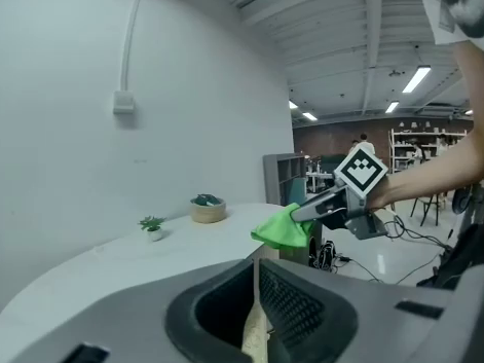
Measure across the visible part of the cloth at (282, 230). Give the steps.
Real size: about 8.1 cm
Endpoints: (272, 216), (295, 248)
Size in the image = sqrt((295 - 272)^2 + (248 - 216)^2) = 39 px
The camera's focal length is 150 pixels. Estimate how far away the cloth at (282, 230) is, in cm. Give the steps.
Depth = focal length * real size / size in the image = 150 * 8.1 / 39 = 31.2 cm
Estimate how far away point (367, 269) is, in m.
1.340
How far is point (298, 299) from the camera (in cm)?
6.5
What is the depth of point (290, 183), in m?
1.665
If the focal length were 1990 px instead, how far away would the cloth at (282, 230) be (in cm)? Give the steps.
Depth = focal length * real size / size in the image = 1990 * 8.1 / 39 = 413.3 cm
